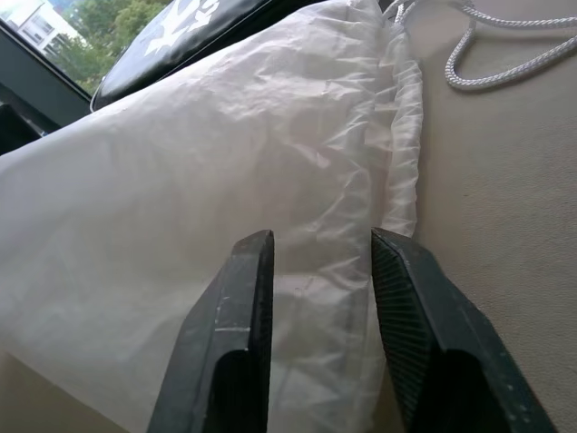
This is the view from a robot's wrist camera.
The distance between the lens and pixel (x=567, y=392) is seven centimetres.
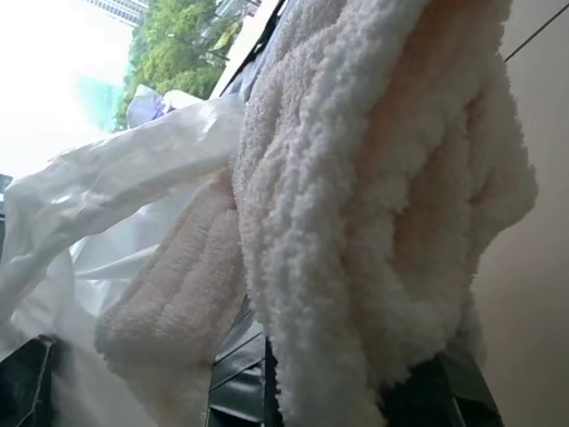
The distance between the lens and pixel (x=470, y=224) is six centimetres.
